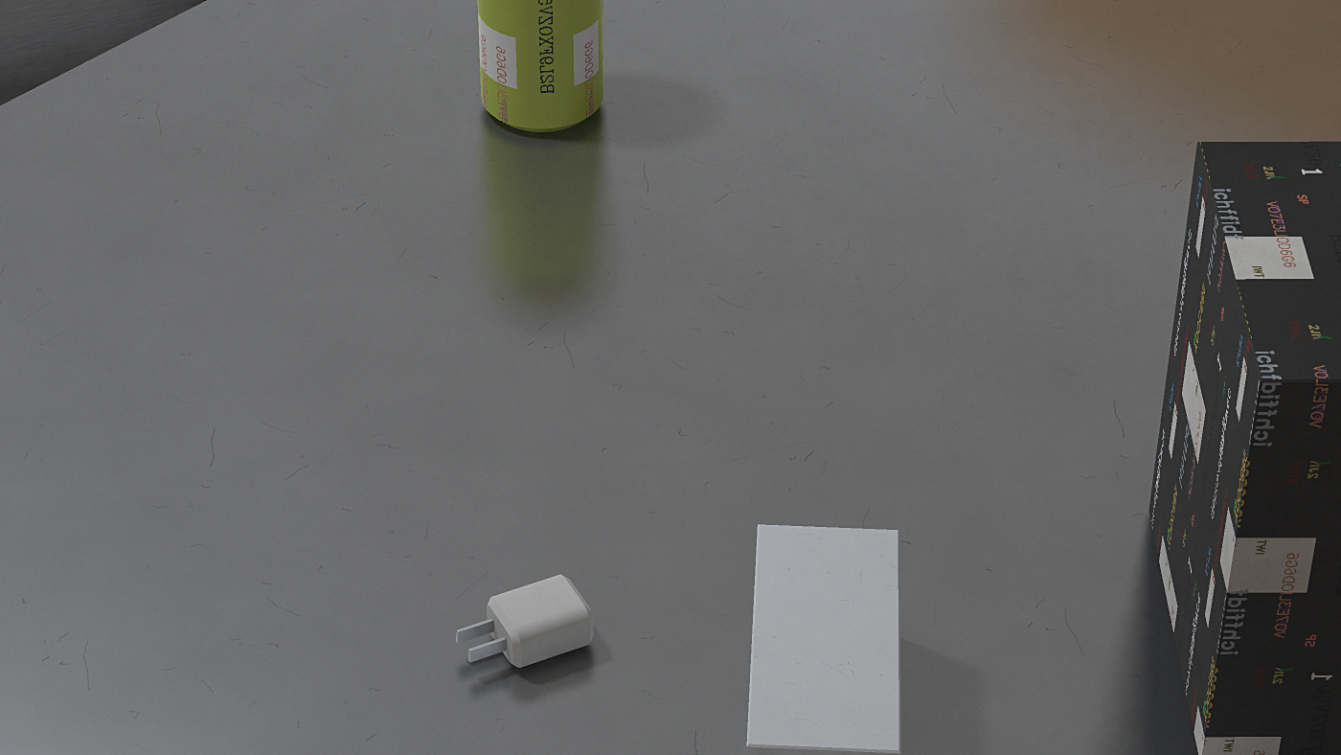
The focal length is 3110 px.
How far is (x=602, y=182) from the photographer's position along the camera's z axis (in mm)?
1579

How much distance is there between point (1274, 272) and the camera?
1.186 meters

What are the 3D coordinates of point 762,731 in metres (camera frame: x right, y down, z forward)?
(0.035, 0.135, 1.185)

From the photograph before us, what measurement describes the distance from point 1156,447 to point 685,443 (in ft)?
0.703

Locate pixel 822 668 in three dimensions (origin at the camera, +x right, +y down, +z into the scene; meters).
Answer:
(0.059, 0.113, 1.213)

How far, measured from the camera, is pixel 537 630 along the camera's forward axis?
128.7cm

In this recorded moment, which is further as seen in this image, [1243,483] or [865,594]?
[865,594]

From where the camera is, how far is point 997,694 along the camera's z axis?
128.7 centimetres

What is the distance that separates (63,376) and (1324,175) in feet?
1.932

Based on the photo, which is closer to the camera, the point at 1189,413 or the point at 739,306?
the point at 1189,413

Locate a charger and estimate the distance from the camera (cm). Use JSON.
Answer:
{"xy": [533, 623], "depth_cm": 128.8}

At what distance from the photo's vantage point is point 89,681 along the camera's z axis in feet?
4.230

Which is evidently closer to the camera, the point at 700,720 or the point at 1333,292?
the point at 1333,292

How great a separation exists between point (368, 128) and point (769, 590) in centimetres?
47.0

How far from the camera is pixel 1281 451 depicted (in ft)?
3.786

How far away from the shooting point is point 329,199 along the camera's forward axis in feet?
5.138

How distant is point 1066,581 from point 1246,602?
15.1 centimetres

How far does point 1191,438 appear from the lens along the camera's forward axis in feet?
4.178
